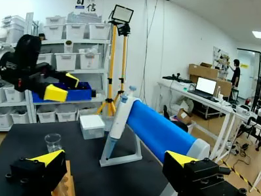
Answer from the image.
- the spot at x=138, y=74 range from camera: 2.69 m.
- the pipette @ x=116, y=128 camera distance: 0.36 m.
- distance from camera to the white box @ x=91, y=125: 0.61 m.
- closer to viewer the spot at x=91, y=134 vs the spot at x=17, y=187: The spot at x=17, y=187.
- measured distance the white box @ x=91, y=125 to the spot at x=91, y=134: 0.04 m.
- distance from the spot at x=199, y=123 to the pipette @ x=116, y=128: 2.81 m.
